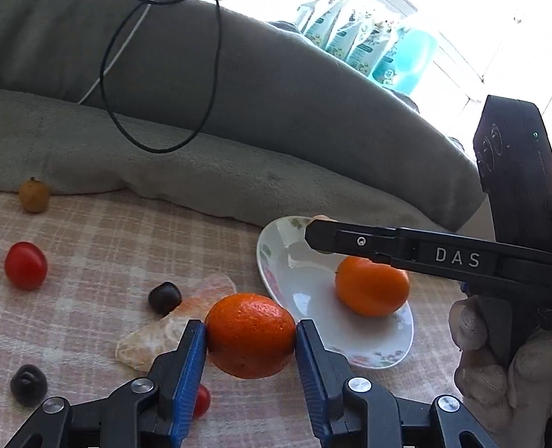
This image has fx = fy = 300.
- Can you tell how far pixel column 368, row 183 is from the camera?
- ~399 mm
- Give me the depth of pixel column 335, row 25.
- ~601 mm
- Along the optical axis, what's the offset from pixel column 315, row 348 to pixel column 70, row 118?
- ~122 mm
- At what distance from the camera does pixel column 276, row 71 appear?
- ~276 mm
